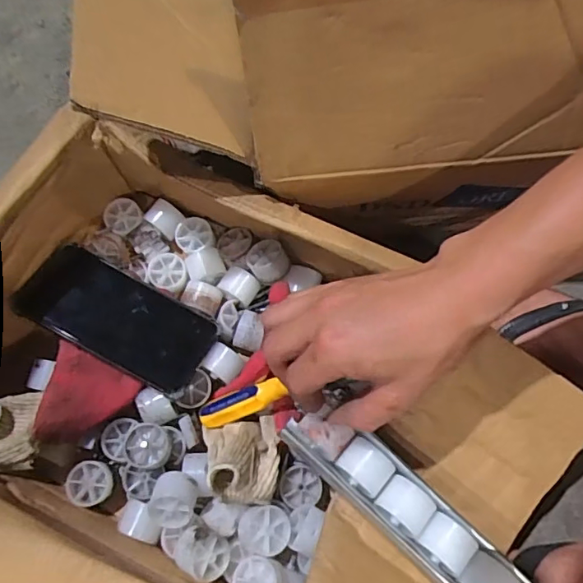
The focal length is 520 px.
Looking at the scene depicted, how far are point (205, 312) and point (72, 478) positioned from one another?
0.174 metres

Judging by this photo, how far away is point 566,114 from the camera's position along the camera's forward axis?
359mm

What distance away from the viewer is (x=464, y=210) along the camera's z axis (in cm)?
45.7

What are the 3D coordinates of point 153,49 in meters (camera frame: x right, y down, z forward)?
(-0.101, -0.177, 0.377)

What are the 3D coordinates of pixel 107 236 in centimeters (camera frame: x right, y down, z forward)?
(-17.4, -5.2, 48.8)

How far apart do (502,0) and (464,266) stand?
0.165 meters

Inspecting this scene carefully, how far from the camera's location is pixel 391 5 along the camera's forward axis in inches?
12.35

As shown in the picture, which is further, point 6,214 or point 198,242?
point 198,242

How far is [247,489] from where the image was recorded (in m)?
0.395

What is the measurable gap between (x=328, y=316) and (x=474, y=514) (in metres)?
0.213

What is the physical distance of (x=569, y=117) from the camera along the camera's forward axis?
0.360m

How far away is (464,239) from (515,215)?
0.030m

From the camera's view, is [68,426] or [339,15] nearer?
[339,15]

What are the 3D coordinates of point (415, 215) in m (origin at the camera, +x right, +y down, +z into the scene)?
(0.110, -0.068, 0.459)

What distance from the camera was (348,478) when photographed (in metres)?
0.348

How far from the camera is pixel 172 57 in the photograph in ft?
1.251

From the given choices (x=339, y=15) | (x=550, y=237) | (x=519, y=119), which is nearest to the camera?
(x=550, y=237)

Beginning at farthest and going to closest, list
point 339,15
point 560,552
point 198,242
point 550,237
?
point 198,242 > point 560,552 > point 339,15 > point 550,237

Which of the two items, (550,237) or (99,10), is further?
(99,10)

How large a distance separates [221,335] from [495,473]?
24.5cm

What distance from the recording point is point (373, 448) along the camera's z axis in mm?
349

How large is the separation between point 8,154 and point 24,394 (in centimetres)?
29.7

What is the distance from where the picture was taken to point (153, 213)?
0.493m
